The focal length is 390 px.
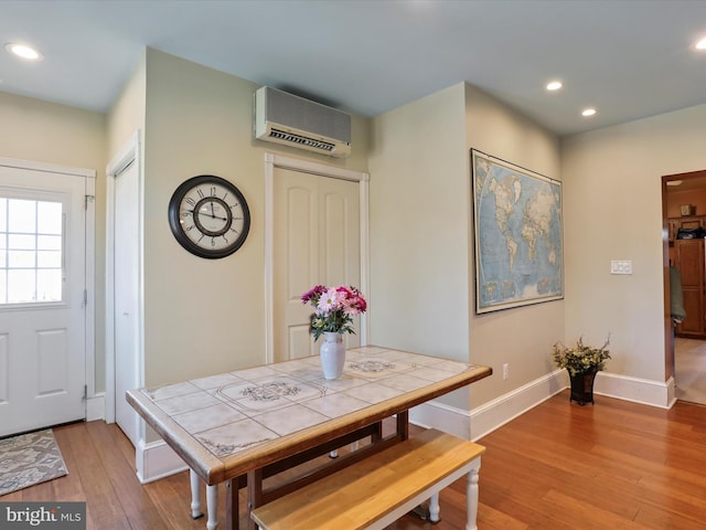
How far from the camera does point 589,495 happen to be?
6.95ft

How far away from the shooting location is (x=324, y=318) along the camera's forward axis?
71.5 inches

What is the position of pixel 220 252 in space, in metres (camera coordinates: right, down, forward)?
(-0.86, -0.08, 2.56)

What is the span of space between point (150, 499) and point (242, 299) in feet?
3.98

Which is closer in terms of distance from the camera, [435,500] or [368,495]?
[368,495]

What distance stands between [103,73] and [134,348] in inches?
71.9

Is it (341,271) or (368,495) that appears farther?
(341,271)

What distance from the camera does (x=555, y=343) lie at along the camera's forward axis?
3832 millimetres

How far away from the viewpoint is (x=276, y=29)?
85.7 inches

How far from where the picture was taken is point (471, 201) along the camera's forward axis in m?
2.86

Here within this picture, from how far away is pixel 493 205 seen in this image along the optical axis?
306 cm

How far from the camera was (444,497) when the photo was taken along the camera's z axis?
6.95 feet

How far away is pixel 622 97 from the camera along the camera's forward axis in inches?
122

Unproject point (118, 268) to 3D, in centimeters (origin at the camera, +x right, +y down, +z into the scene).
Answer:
(-180, 3, 303)

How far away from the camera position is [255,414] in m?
1.41

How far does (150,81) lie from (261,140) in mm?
755

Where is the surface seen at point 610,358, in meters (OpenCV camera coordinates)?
(2.40, 0.87, 3.68)

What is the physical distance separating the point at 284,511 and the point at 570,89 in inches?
129

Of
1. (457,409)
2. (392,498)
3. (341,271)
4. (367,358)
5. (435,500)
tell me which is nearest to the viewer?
(392,498)

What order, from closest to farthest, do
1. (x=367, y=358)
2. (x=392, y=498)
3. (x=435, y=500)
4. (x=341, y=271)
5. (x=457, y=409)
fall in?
1. (x=392, y=498)
2. (x=435, y=500)
3. (x=367, y=358)
4. (x=457, y=409)
5. (x=341, y=271)

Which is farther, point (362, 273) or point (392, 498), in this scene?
point (362, 273)

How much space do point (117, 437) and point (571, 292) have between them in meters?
4.19

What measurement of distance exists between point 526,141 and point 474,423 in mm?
2409
